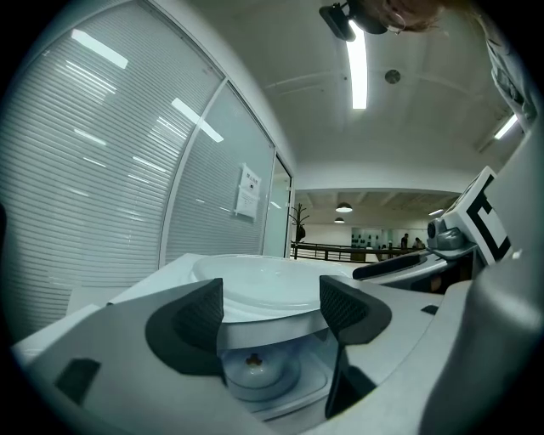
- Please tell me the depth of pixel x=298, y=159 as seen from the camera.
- about 2.66 meters
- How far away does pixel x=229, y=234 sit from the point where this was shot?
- about 0.99 meters
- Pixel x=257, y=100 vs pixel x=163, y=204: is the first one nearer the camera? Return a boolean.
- false
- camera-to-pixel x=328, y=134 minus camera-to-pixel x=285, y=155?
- about 0.33 meters
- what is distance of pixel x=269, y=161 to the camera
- about 1.60 meters
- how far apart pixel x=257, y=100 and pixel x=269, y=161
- about 0.80 meters
